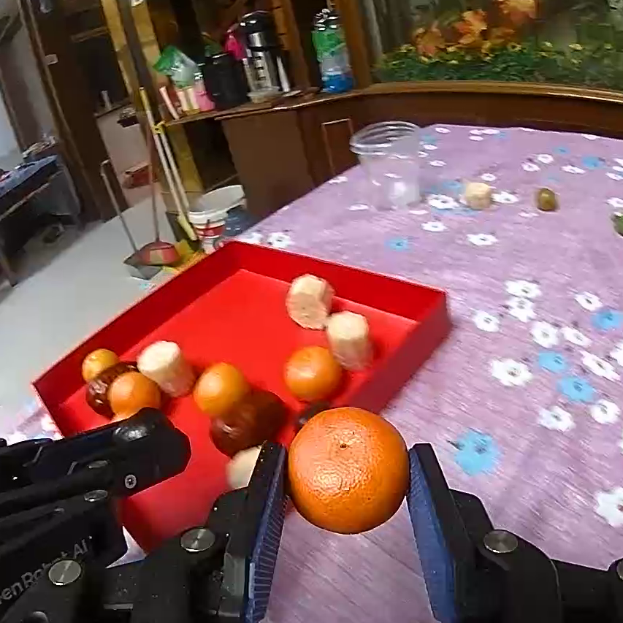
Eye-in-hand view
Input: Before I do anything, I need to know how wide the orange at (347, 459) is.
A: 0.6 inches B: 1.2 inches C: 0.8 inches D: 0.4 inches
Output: B
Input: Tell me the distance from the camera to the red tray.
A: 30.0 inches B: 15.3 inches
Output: B
